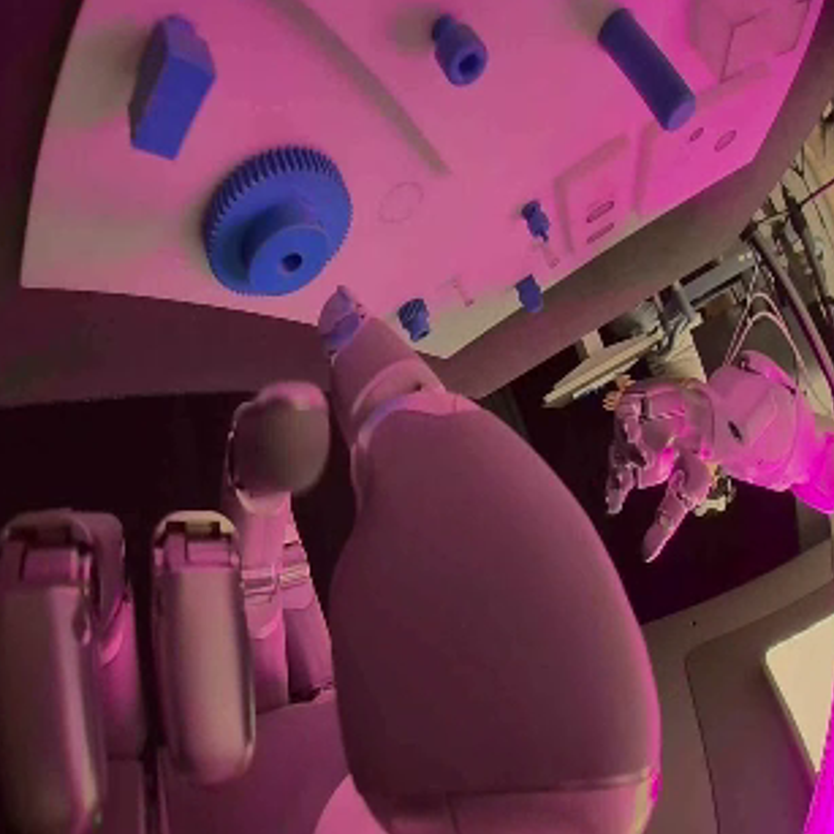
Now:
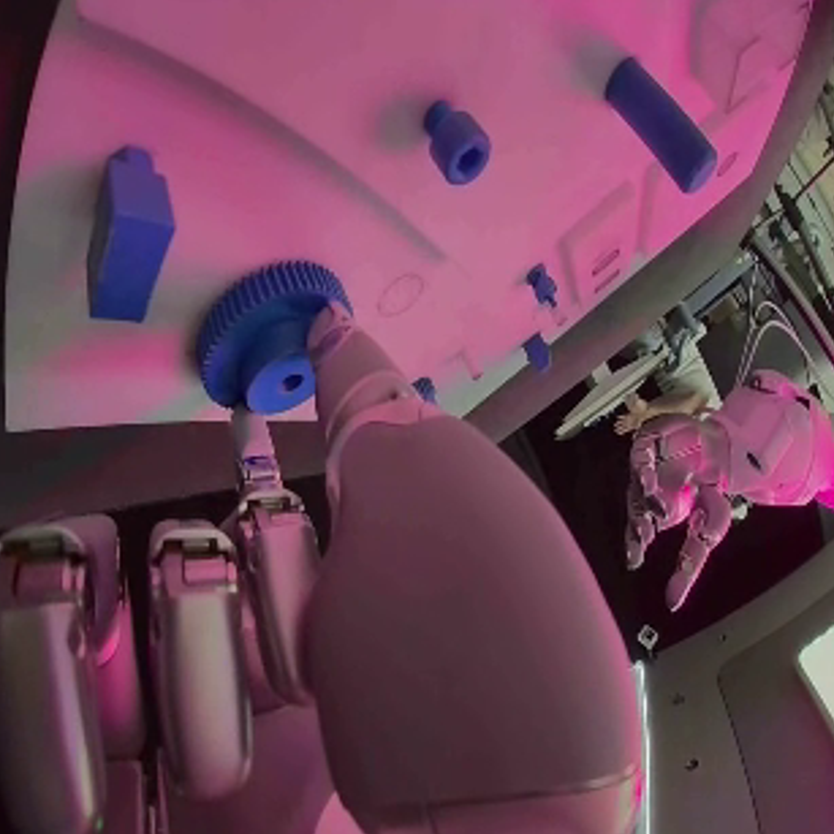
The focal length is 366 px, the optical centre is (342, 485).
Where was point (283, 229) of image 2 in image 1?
[299, 114]
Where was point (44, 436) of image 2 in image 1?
[55, 295]
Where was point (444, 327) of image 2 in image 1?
[439, 245]
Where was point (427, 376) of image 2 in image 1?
[422, 297]
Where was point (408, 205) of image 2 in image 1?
[413, 105]
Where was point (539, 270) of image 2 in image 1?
[534, 205]
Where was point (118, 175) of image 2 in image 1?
[170, 29]
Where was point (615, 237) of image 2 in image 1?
[610, 187]
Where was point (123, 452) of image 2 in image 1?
[125, 329]
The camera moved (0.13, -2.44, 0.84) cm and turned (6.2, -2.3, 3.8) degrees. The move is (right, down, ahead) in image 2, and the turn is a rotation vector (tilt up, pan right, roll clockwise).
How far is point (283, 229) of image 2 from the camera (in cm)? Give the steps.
Match in image 1: (299, 114)
Lens distortion: too large to triangulate
Depth ≈ 9.8 cm
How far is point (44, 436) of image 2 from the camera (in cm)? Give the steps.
Match in image 1: (55, 295)
Lens distortion: too large to triangulate
Depth ≈ 11.5 cm
